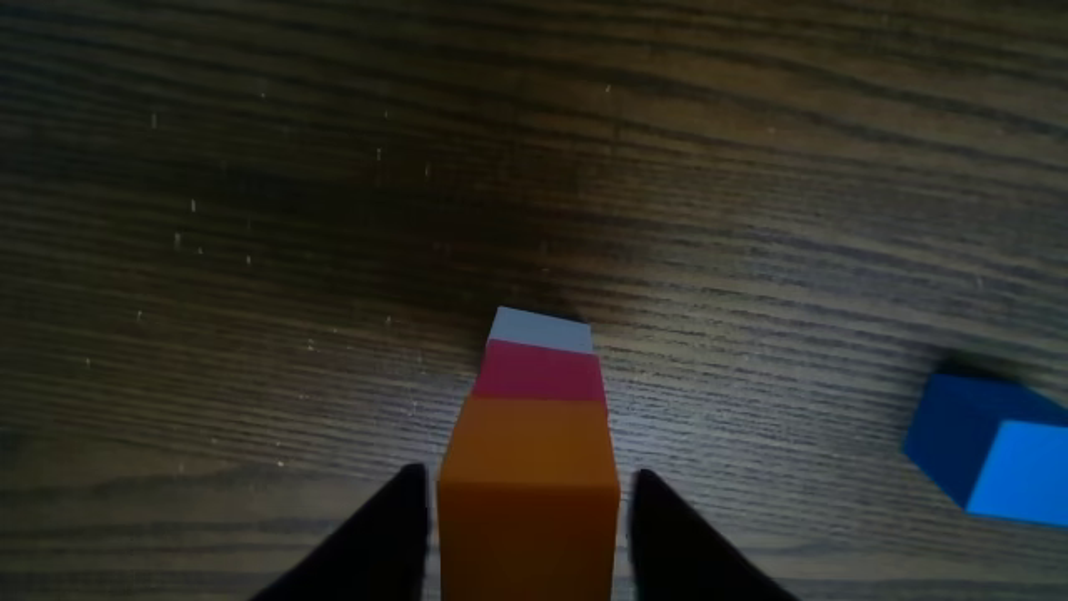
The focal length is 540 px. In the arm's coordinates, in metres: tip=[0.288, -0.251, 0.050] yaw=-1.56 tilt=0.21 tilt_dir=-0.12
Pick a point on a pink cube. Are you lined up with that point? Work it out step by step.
Pink cube: at (538, 371)
Spot straight below the gripper: (523, 502)
Error right in the picture ≈ 0.002 m
Error up in the picture ≈ 0.016 m
Picture right, in the arm's axes = (cos(yaw), sin(yaw)) = (cos(-1.56), sin(-1.56)) = (0.011, -1.000)
Picture up, in the arm's axes = (-sin(yaw), cos(yaw)) = (1.000, 0.011)
Move = error right × picture right + error up × picture up = 0.002 × (0.011, -1.000) + 0.016 × (1.000, 0.011) = (0.016, -0.002) m
New position = tip + move = (0.288, -0.251) + (0.016, -0.002) = (0.304, -0.253) m
Length of the move = √(0.016² + (-0.002)²) = 0.016 m
Lined up (within 0.02 m)? 0.016 < 0.02, so yes
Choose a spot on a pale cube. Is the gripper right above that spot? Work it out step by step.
Pale cube: at (541, 328)
Spot straight below the gripper: (523, 502)
Error right in the picture ≈ 0.003 m
Error up in the picture ≈ 0.017 m
Picture right, in the arm's axes = (cos(yaw), sin(yaw)) = (cos(-1.56), sin(-1.56)) = (0.011, -1.000)
Picture up, in the arm's axes = (-sin(yaw), cos(yaw)) = (1.000, 0.011)
Move = error right × picture right + error up × picture up = 0.003 × (0.011, -1.000) + 0.017 × (1.000, 0.011) = (0.017, -0.003) m
New position = tip + move = (0.288, -0.251) + (0.017, -0.003) = (0.305, -0.254) m
Length of the move = √(0.017² + (-0.003)²) = 0.017 m
Lined up (within 0.02 m)? 0.017 < 0.02, so yes
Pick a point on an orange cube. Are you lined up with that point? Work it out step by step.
Orange cube: at (526, 484)
Spot straight below the gripper: (523, 502)
Error right in the picture ≈ 0.001 m
Error up in the picture ≈ 0.014 m
Picture right, in the arm's axes = (cos(yaw), sin(yaw)) = (cos(-1.56), sin(-1.56)) = (0.011, -1.000)
Picture up, in the arm's axes = (-sin(yaw), cos(yaw)) = (1.000, 0.011)
Move = error right × picture right + error up × picture up = 0.001 × (0.011, -1.000) + 0.014 × (1.000, 0.011) = (0.014, -0.001) m
New position = tip + move = (0.288, -0.251) + (0.014, -0.001) = (0.302, -0.252) m
Length of the move = √(0.014² + (-0.001)²) = 0.014 m
Lined up (within 0.02 m)? 0.014 < 0.02, so yes
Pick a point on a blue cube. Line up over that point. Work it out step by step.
Blue cube: at (993, 451)
Spot straight below the gripper: (523, 502)
Error right in the picture ≈ 0.110 m
Error up in the picture ≈ -0.008 m (measured in the arm's xy plane; from this camera angle, the point appears above the landing spot)
Picture right, in the arm's axes = (cos(yaw), sin(yaw)) = (cos(-1.56), sin(-1.56)) = (0.011, -1.000)
Picture up, in the arm's axes = (-sin(yaw), cos(yaw)) = (1.000, 0.011)
Move = error right × picture right + error up × picture up = 0.110 × (0.011, -1.000) + (-0.008) × (1.000, 0.011) = (-0.007, -0.110) m
New position = tip + move = (0.288, -0.251) + (-0.007, -0.110) = (0.281, -0.361) m
Length of the move = √((-0.007)² + (-0.110)²) = 0.110 m
Lined up before the move (within 0.02 m)? 0.110 ≥ 0.02, so no
